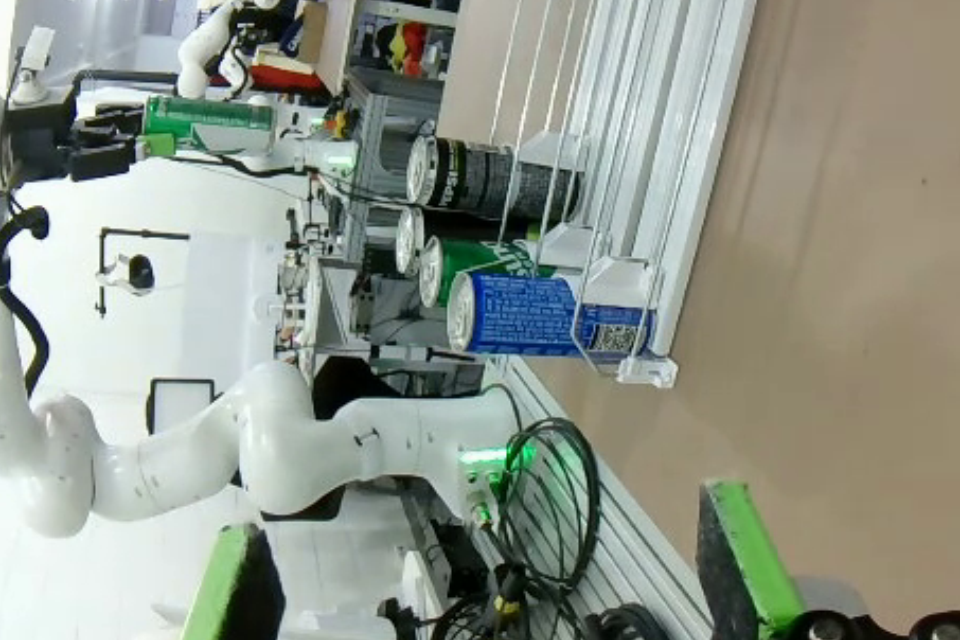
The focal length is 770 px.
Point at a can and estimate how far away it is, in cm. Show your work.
Location: (439, 263)
Edges: (420, 272), (554, 272)
Span in pixels = 554 - 420 = 134 px
Real span ≈ 9.9 cm
Depth = focal length · real span / span in pixels = 770 · 9.9 / 134 = 56.9 cm
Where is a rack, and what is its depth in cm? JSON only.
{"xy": [632, 20], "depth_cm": 58.7}
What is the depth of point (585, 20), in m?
0.676
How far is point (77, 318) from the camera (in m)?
3.614
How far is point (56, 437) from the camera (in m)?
0.846
